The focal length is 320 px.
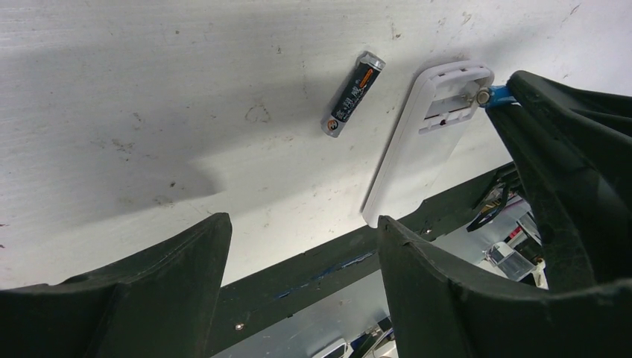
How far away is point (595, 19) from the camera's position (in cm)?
23.6

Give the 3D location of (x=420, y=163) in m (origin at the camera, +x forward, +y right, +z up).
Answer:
(0.215, 0.071, 0.013)

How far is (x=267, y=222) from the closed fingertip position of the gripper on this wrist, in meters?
0.060

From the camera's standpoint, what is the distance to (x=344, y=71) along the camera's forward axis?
5.79 inches

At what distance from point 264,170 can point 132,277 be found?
98mm

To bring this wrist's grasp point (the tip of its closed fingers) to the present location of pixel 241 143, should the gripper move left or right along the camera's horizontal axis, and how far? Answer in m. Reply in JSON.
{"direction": "left", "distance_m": 0.028}

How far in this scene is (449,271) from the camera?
82mm

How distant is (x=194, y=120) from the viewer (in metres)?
0.125

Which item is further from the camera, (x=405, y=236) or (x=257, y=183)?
(x=257, y=183)

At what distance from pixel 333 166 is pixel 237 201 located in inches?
2.40

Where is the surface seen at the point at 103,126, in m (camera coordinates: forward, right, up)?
(0.109, -0.071, 0.019)

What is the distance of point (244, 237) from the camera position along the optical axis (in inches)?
7.95

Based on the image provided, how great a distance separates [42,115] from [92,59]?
24 millimetres

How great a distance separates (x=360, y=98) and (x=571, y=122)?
0.293ft

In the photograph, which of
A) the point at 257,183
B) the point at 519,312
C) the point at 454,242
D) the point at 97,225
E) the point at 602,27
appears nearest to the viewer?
the point at 519,312

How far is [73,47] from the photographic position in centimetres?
8.9

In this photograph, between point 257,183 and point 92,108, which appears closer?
point 92,108

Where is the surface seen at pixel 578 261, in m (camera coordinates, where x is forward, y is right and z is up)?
(0.123, 0.102, -0.030)

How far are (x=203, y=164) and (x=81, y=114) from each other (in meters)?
0.050

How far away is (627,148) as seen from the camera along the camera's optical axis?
0.114m

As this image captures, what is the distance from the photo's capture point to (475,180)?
36.4cm

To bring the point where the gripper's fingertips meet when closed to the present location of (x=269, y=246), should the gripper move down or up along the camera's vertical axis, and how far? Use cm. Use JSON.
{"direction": "down", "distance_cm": 2.8}

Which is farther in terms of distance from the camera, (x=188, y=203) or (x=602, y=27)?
(x=602, y=27)

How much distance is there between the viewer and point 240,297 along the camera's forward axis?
263mm

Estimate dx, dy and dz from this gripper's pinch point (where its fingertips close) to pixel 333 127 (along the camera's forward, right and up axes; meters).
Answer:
(0.008, 0.014, 0.044)

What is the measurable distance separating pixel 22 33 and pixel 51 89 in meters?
0.016

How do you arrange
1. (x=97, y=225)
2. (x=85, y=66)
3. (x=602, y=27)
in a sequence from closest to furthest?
1. (x=85, y=66)
2. (x=97, y=225)
3. (x=602, y=27)
